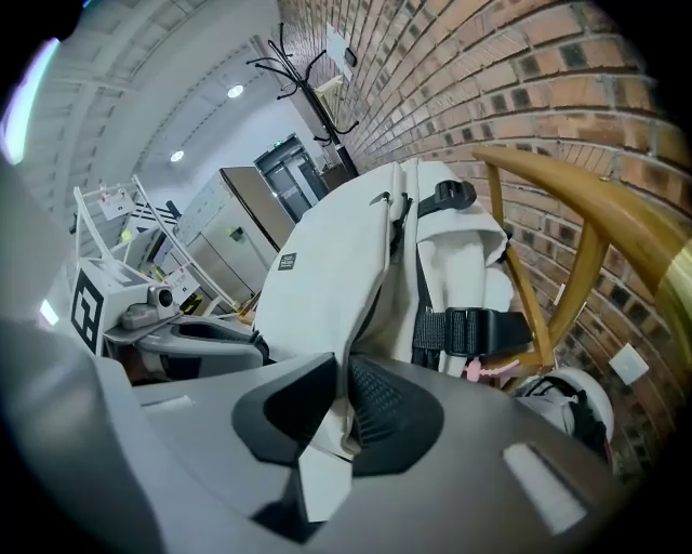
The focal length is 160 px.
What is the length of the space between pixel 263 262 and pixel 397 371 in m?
2.500

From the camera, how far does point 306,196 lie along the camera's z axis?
4.813 m

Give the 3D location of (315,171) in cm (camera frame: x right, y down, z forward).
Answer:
(-92.9, -313.0, 442.7)

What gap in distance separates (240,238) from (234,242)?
13.6 cm

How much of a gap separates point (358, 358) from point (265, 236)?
2.307 m

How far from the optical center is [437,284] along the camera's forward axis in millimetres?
114

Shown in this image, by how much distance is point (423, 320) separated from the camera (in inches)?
4.25

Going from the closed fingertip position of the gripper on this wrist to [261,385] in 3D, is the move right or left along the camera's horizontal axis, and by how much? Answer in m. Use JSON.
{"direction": "left", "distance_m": 0.029}

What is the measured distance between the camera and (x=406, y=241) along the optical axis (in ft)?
0.457

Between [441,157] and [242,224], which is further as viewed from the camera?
[242,224]

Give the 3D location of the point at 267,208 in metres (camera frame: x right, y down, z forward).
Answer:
(-1.223, -1.040, 2.309)

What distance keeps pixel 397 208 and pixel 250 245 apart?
240.9 cm

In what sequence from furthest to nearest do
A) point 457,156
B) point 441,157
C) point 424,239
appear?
1. point 441,157
2. point 457,156
3. point 424,239

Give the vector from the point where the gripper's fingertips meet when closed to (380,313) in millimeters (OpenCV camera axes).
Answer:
(35, -21, 24)

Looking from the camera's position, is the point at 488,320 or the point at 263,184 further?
the point at 263,184

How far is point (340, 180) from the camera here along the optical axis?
8.436ft

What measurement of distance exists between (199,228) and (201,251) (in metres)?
0.368

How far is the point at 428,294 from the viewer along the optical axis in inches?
4.44

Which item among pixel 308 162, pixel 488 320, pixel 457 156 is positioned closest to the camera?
pixel 488 320

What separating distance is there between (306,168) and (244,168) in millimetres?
2801

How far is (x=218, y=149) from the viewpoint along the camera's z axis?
3.496 metres

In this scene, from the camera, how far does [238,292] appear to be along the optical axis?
8.135ft

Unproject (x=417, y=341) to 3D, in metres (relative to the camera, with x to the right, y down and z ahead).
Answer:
(0.051, 0.047, 0.105)

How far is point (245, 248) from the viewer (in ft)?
6.893

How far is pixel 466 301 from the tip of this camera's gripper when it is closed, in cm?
10.4

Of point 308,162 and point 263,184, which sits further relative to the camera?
point 308,162

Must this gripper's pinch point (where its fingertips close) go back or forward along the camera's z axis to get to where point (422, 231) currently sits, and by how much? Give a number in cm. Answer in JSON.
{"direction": "forward", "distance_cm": 2.4}
